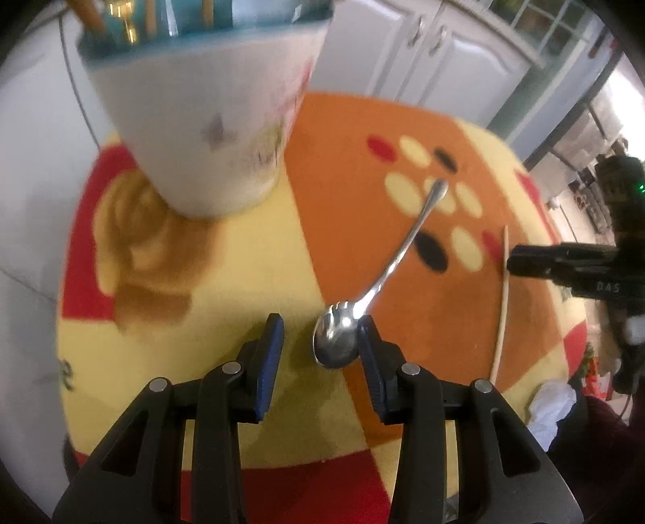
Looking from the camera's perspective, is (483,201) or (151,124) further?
(483,201)

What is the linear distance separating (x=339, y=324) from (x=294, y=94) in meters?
0.110

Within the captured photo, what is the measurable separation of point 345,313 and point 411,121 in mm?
246

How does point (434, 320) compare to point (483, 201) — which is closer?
point (434, 320)

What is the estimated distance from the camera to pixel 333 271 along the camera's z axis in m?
0.146

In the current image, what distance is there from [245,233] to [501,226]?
24.2cm

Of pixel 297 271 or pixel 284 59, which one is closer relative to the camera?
pixel 284 59

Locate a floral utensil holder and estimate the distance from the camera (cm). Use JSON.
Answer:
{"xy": [209, 121], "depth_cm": 7.3}

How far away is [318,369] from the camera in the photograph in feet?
0.397

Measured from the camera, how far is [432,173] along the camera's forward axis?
0.208 meters

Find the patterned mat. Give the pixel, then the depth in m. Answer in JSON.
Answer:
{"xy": [225, 282], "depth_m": 0.129}

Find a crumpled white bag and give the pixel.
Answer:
(552, 407)

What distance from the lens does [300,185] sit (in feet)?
0.547

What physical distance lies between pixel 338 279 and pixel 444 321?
7.7cm

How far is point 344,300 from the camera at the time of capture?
0.139 metres

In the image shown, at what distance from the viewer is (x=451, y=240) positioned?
0.581 feet

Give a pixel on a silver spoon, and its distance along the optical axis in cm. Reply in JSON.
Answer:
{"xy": [342, 330], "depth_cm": 12.0}

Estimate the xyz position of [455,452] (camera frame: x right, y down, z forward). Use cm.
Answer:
(9.0, 12.4, 11.0)

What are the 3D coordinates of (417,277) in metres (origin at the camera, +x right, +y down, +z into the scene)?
(0.065, 0.009, 0.156)

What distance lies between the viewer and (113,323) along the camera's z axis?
0.339 feet

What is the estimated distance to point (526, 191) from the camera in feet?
0.862
